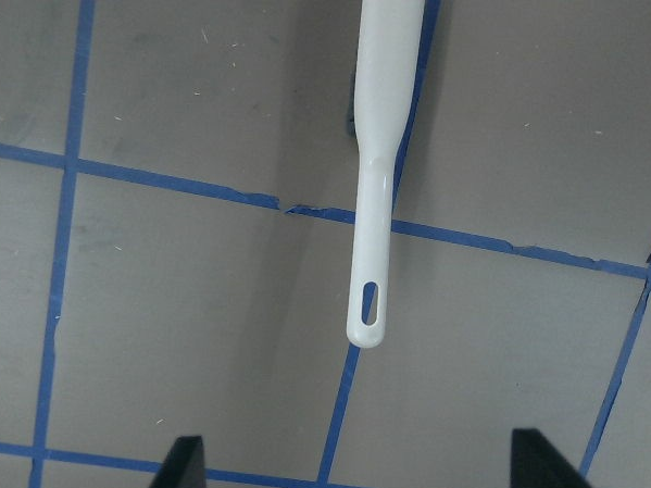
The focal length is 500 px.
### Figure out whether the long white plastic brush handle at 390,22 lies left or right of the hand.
From the hand's current position, the long white plastic brush handle at 390,22 is to the right.

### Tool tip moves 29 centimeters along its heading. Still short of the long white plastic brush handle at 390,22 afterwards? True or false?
False

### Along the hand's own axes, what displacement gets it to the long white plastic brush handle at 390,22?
In the end effector's own frame, reaching the long white plastic brush handle at 390,22 takes a move of 3.2 centimeters to the right, 18.9 centimeters up and 17.1 centimeters forward.

